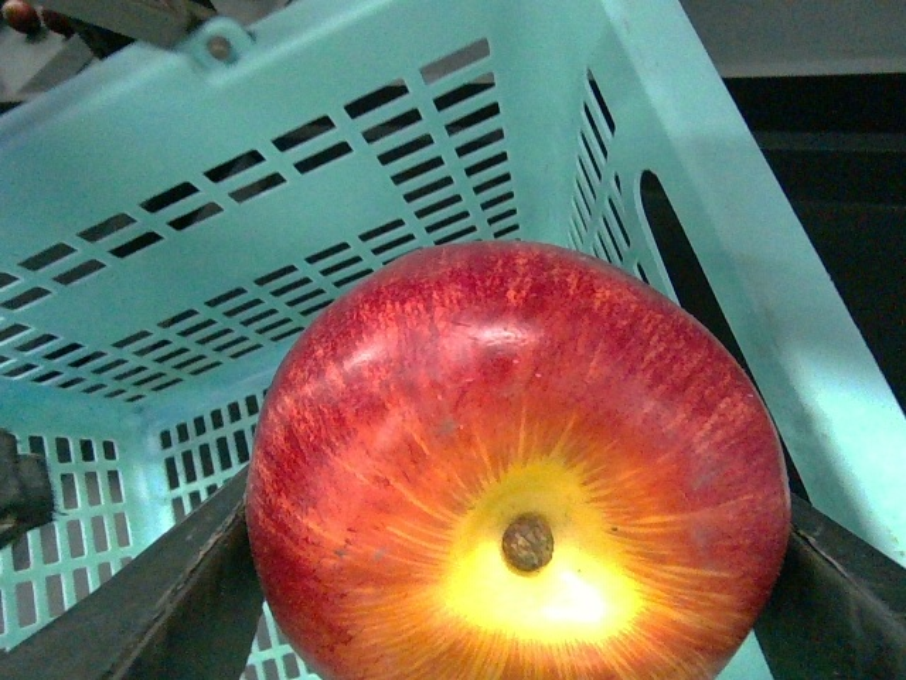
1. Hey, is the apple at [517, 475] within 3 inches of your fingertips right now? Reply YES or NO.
YES.
